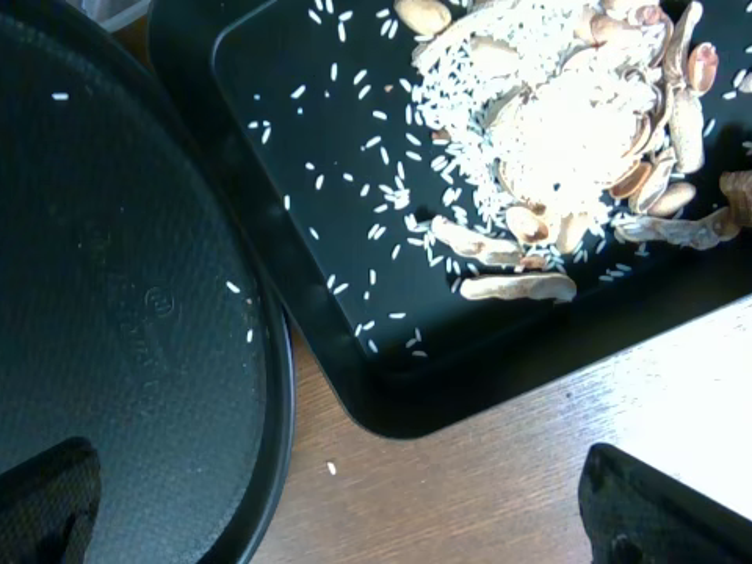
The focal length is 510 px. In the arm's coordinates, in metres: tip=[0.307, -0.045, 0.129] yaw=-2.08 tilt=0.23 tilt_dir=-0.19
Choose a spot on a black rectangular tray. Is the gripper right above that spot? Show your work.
Black rectangular tray: at (238, 49)
Where the gripper would land: (361, 297)
Offset right in the image ≈ -0.051 m
Offset up in the image ≈ 0.102 m
Image right, in the arm's axes = (cos(yaw), sin(yaw)) = (cos(-2.08), sin(-2.08)) = (-0.487, -0.873)
Image up, in the arm's axes = (-sin(yaw), cos(yaw)) = (0.873, -0.487)
Move = offset right × image right + offset up × image up = -0.051 × (-0.487, -0.873) + 0.102 × (0.873, -0.487) = (0.114, -0.005) m
Target = tip + move = (0.307, -0.045) + (0.114, -0.005) = (0.421, -0.050) m
Length of the move = √(0.114² + (-0.005)²) = 0.114 m
Lined up (within 0.02 m)? 0.114 ≥ 0.02, so no
